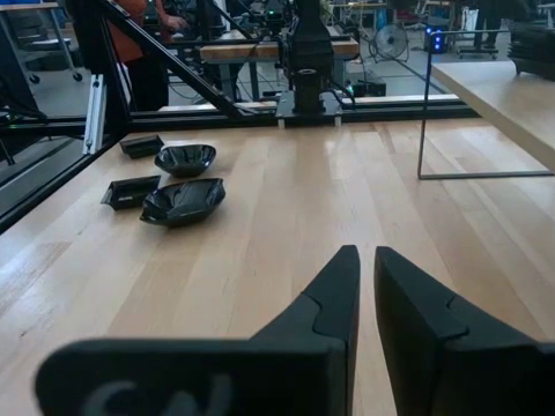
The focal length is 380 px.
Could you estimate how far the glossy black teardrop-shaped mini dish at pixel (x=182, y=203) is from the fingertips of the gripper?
Around 0.376 metres, I'd say.

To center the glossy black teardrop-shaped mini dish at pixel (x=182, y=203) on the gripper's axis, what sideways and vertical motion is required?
Move 0.184 metres to the left and 0.091 metres down.

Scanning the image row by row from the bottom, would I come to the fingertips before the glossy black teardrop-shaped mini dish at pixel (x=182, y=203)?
Yes.

